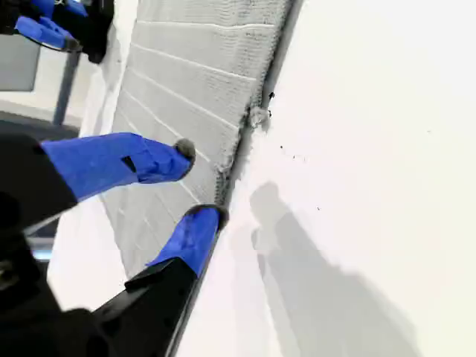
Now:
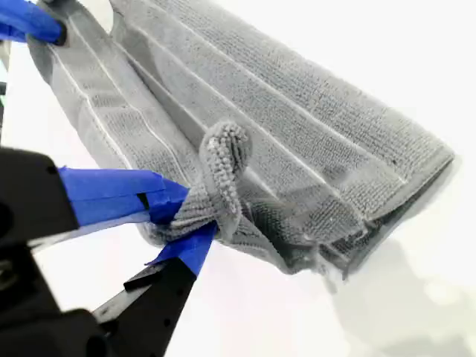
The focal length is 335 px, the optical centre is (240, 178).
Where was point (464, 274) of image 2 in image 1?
[264, 342]
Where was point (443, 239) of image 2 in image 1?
[251, 301]
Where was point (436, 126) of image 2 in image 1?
[243, 188]
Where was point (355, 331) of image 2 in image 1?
out of view
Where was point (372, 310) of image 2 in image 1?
out of view
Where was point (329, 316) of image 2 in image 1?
out of view
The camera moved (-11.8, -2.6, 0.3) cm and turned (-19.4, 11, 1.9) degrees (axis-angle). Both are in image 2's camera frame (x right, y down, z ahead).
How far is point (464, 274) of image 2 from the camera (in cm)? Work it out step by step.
In image 1: (264, 342)
Lens distortion: small
With the camera's turn undone = (264, 342) rotated by (19.4, -11, -1.9) degrees = (203, 218)
Disparity in x = 203 − 464 = -261 px
Pixels from centre = 203 − 240 = -37 px
Depth = (focal length × move right − pixels from centre × move ahead) ÷ disparity = (335 × (-11.8) − (-37) × 0.3) ÷ (-261) = (-3953 − (-11.1)) ÷ (-261) = -3941.9 ÷ (-261) = 15.1 cm
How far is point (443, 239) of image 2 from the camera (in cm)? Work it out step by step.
In image 1: (251, 301)
Lens distortion: small
With the camera's turn undone = (251, 301) rotated by (19.4, -11, -1.9) degrees = (189, 183)
Disparity in x = 189 − 443 = -254 px
Pixels from centre = 189 − 240 = -51 px
Depth = (focal length × move right − pixels from centre × move ahead) ÷ disparity = (335 × (-11.8) − (-51) × 0.3) ÷ (-254) = (-3953 − (-15.3)) ÷ (-254) = -3937.7 ÷ (-254) = 15.5 cm
